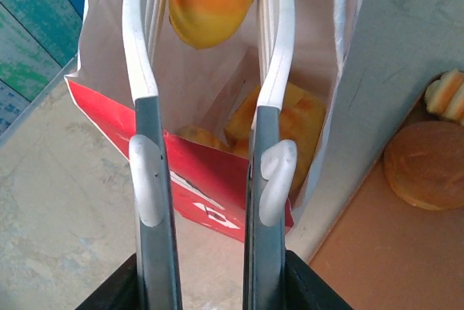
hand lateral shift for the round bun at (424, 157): right by 0.207 m
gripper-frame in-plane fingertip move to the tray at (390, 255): right by 0.183 m, then down by 0.163 m
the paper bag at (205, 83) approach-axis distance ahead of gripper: 0.257 m
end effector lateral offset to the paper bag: left by 0.008 m
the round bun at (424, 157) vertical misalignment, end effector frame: down by 0.066 m
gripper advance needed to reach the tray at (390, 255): 0.171 m
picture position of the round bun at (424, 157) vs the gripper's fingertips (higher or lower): higher
